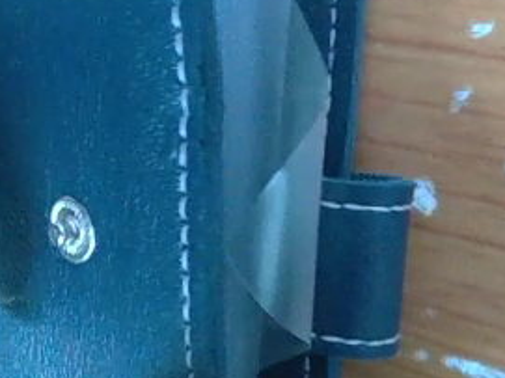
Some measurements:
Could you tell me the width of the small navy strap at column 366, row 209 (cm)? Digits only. 1.1
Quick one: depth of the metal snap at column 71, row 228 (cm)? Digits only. 9.7
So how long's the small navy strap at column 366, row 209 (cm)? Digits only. 2.3
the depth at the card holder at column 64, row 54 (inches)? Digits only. 3.7
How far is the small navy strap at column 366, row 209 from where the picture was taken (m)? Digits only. 0.091
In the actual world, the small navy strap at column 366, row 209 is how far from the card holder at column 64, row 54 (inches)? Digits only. 1.7
